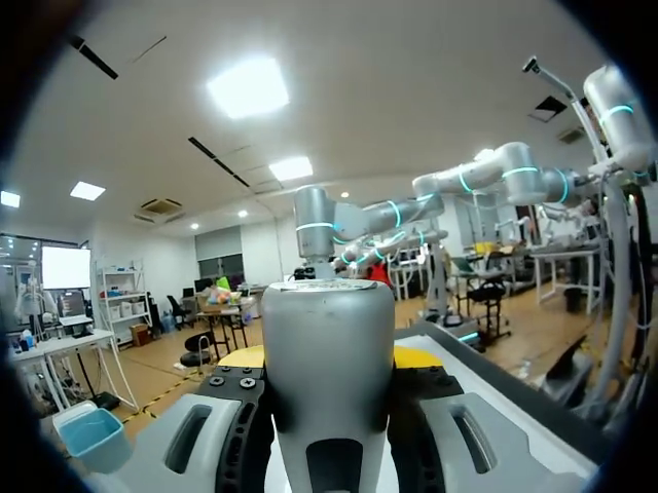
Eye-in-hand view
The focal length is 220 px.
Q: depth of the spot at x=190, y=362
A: 1.34 m
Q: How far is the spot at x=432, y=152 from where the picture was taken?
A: 3.07 m
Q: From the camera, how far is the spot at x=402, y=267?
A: 4.55 m
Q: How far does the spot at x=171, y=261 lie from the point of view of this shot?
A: 4.33 m
